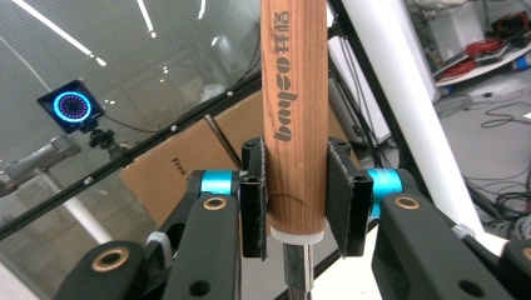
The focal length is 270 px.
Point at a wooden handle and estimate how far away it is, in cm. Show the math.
Position in the image: (303, 103)
Edges: (265, 118), (327, 116)
Apparent span = √((327 - 265)² + (118 - 116)²) = 62 px
Actual span ≈ 2.2 cm
Depth = focal length × actual span / apparent span = 270 × 2.2 / 62 = 9.6 cm
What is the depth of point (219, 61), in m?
2.518
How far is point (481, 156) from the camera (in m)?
1.512
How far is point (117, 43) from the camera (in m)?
2.232
